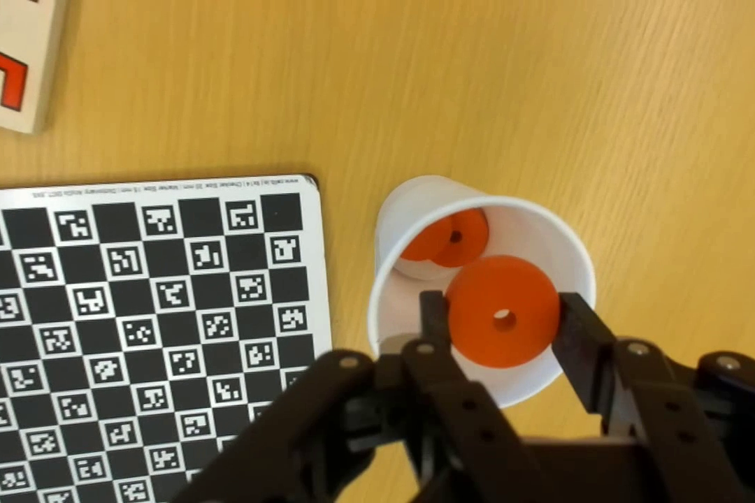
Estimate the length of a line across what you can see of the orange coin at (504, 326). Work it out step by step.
Actual span ~ 3.7 cm
Endpoints: (498, 256), (509, 368)
Span in pixels = sqrt((509 - 498)**2 + (368 - 256)**2) = 113 px
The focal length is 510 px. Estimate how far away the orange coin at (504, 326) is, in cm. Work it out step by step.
Depth = focal length * actual span / span in pixels = 510 * 3.7 / 113 = 16.7 cm
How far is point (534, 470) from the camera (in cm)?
7.8
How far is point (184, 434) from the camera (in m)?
0.293
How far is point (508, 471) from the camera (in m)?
0.077
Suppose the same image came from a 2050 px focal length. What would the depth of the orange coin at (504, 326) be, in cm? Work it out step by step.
Depth = focal length * actual span / span in pixels = 2050 * 3.7 / 113 = 67.1 cm
